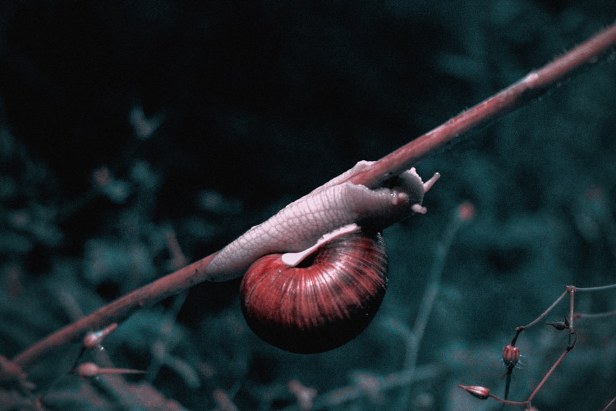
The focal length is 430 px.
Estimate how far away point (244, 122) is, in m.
0.153
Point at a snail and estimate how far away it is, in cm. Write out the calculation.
Location: (319, 261)
Opposite edges: (249, 325), (437, 174)
Span in the image = √((437 - 249)² + (325 - 174)²) = 241 px
Actual span ≈ 5.7 cm
Distance from the camera = focal length × actual span / span in the image = 430 × 5.7 / 241 = 10.2 cm
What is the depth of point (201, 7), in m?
0.136
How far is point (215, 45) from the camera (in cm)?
14.1
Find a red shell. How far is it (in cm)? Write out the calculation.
Location: (316, 295)
Opposite edges: (246, 322), (387, 266)
Span in the image = √((387 - 246)² + (322 - 266)²) = 152 px
Actual span ≈ 3.4 cm
Distance from the camera = focal length × actual span / span in the image = 430 × 3.4 / 152 = 9.6 cm
